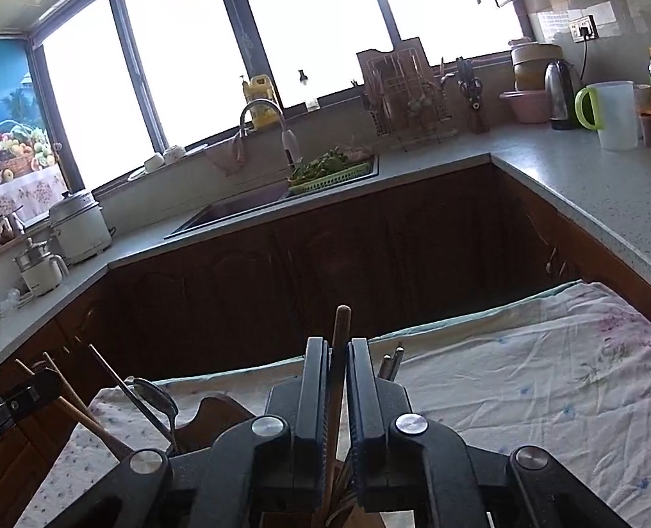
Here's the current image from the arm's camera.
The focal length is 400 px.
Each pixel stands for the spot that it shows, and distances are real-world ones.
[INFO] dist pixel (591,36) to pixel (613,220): 41.2 inches
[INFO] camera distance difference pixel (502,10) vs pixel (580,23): 16.2 inches
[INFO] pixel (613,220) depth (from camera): 18.2 inches
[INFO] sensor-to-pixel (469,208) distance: 44.3 inches
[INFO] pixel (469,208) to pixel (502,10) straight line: 44.4 inches
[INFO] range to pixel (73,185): 80.3 inches
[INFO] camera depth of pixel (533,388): 13.4 inches
